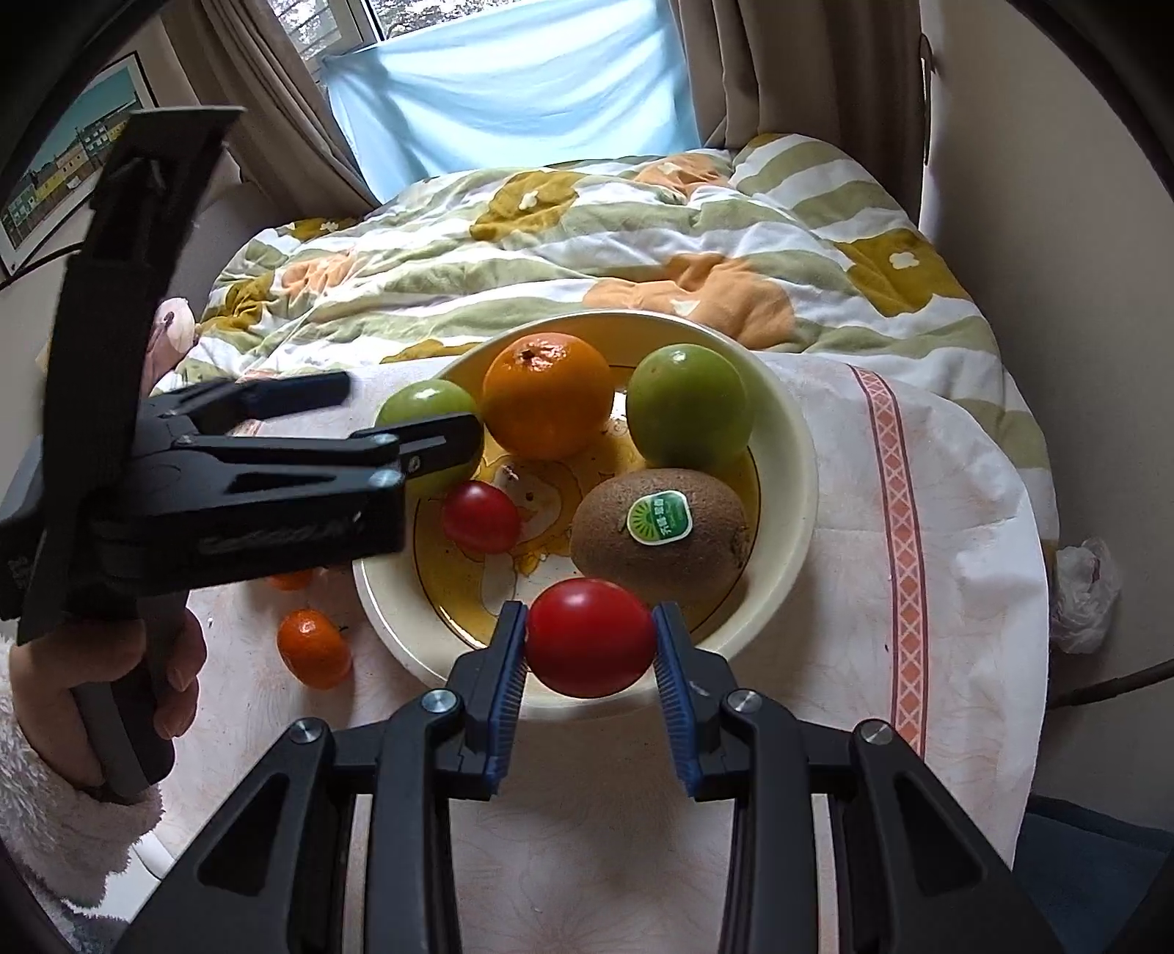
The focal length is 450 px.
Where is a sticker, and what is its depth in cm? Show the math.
Position in the image: (658, 518)
Edges: (627, 527), (689, 510)
Size in pixels = sqrt((689 - 627)^2 + (527 - 510)^2) = 64 px
Physical size ≈ 2.1 cm
Depth = focal length * physical size / size in pixels = 450 * 2.1 / 64 = 14.8 cm
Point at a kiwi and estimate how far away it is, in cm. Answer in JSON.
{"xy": [695, 568], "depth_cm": 14.1}
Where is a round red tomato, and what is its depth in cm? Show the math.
Position in the image: (588, 634)
Edges: (527, 638), (655, 638)
Size in pixels = 655 - 527 = 128 px
Physical size ≈ 3.2 cm
Depth = focal length * physical size / size in pixels = 450 * 3.2 / 128 = 11.2 cm
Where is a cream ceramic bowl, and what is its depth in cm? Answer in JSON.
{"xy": [405, 621], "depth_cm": 16.4}
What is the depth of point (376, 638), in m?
0.192
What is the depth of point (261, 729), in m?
0.175
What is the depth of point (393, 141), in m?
1.048
